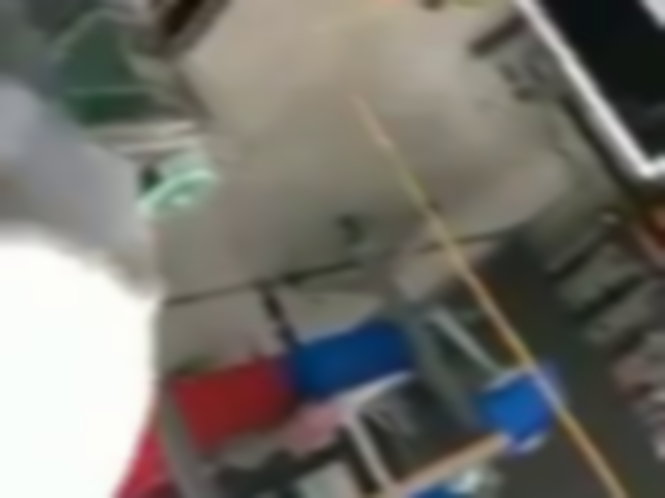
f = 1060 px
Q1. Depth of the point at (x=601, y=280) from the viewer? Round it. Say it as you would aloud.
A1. Five hundred forty-two centimetres

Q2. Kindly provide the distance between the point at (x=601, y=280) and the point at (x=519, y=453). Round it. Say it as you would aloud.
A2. One hundred fifty centimetres

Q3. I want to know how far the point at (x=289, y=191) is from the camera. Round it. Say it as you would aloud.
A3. Three hundred fifty-two centimetres

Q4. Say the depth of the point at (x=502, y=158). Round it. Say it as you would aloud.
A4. Four hundred forty-two centimetres

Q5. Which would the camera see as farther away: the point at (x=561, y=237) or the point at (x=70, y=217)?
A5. The point at (x=561, y=237)

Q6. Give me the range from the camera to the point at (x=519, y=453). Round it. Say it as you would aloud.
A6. Four hundred twenty-one centimetres

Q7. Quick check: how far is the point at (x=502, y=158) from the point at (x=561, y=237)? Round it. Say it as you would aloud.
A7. One hundred twenty-one centimetres

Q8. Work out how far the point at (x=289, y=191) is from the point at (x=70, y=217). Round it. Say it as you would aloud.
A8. Three hundred thirty-seven centimetres

